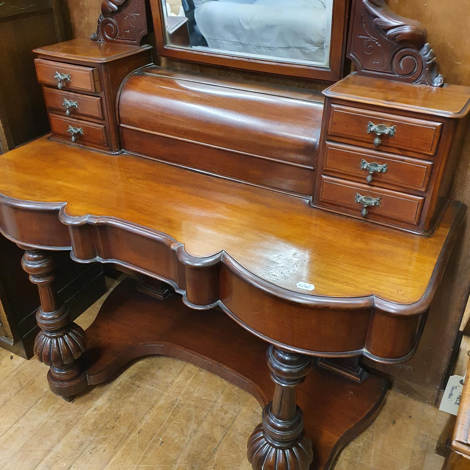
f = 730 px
Q: What's the depth to the brass drawer handle at pixel (373, 169)?
A: 1.81 metres
Q: What's the real length of the drawer front at pixel (402, 135), longest dimension?
A: 0.27 metres
Q: The brass drawer handle at pixel (373, 169) width?
A: 0.07 metres
